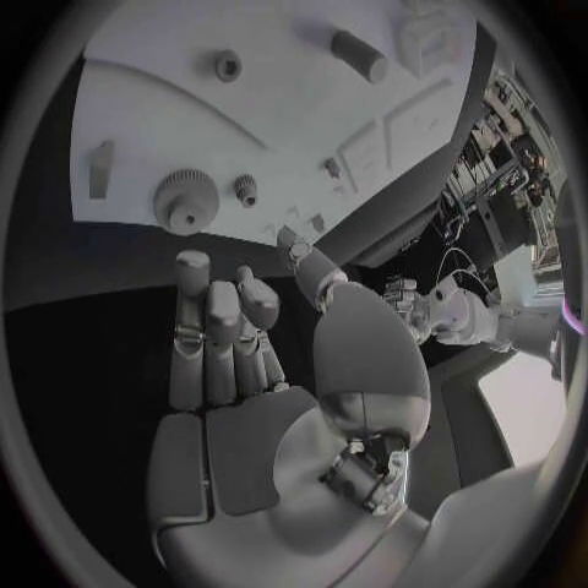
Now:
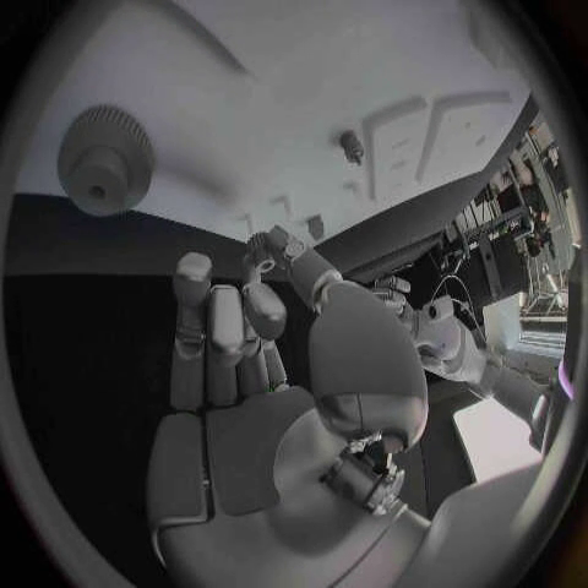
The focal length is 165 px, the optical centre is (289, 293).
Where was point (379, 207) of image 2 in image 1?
[364, 197]
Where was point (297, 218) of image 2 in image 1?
[303, 219]
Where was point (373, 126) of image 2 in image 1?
[343, 151]
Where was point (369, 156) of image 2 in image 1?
[346, 168]
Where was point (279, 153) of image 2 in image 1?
[289, 182]
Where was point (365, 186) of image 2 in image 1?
[349, 186]
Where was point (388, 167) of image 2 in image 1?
[362, 169]
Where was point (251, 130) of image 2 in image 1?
[272, 174]
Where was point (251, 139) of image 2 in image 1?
[273, 178]
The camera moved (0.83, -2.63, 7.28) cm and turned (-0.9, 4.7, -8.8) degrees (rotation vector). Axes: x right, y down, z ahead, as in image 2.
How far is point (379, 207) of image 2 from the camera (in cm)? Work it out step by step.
Same point in image 1: (364, 197)
Lens distortion: too large to triangulate
Depth by eye ~ 21.3 cm
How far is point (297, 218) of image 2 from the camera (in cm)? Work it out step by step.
Same point in image 1: (303, 219)
Lens distortion: too large to triangulate
Depth by eye ~ 19.0 cm
